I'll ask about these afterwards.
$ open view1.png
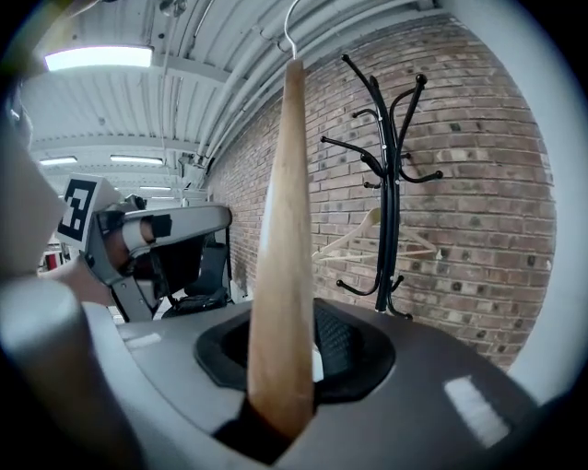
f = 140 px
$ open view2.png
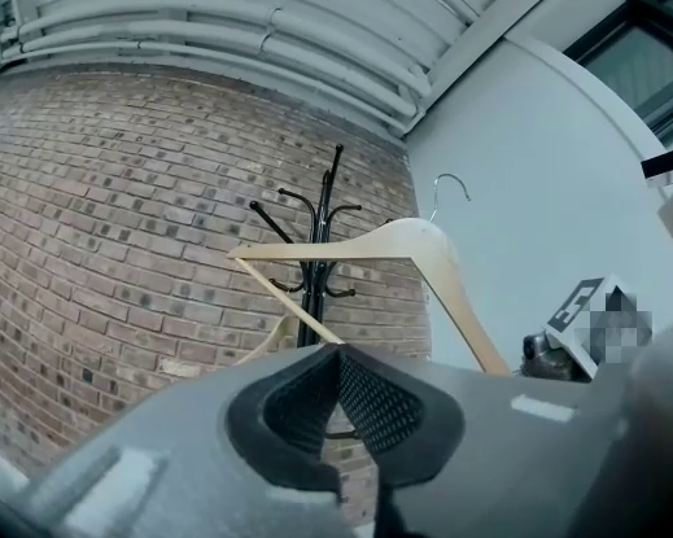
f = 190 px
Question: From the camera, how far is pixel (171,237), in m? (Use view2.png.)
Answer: Pixel (171,237) sits about 0.50m away.

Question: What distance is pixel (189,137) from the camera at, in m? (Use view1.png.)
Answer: Approximately 1.94m.

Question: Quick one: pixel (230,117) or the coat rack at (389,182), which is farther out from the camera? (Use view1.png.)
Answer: It's pixel (230,117).

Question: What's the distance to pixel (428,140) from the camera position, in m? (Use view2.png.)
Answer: Roughly 1.07m from the viewpoint.

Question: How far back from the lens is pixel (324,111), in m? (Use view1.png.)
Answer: Pixel (324,111) sits about 0.63m away.

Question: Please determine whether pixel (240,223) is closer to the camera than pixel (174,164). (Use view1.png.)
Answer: Yep

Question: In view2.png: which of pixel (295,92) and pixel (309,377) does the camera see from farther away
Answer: Pixel (295,92) is the more distant one.

